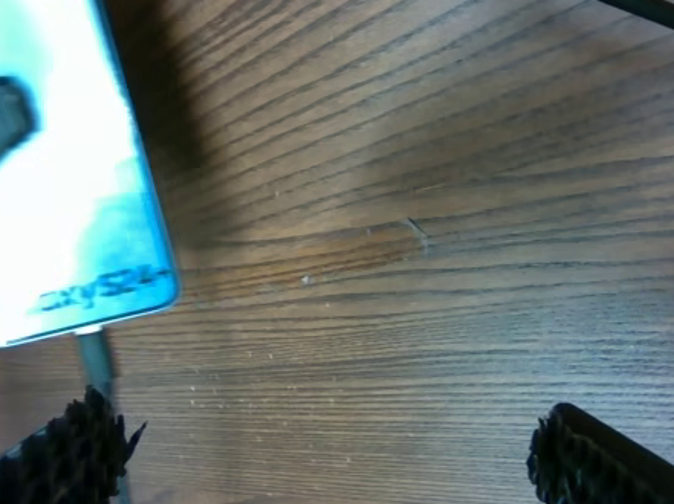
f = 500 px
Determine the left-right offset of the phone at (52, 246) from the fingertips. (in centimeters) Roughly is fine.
10 to the left
